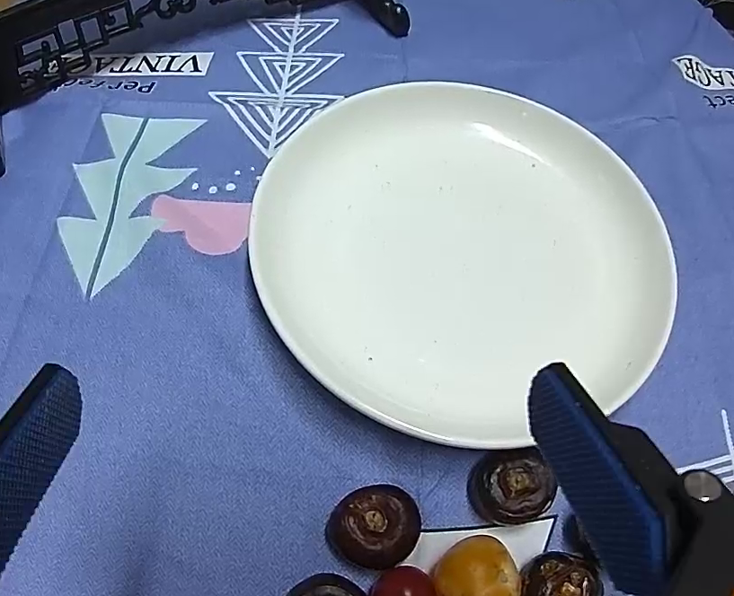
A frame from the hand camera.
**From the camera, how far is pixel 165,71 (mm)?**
419

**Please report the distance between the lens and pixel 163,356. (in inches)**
11.4

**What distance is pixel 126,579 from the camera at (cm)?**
22.5

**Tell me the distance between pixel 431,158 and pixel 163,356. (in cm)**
21.6

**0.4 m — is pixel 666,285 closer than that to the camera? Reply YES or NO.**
YES

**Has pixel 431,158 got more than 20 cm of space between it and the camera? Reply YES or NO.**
YES

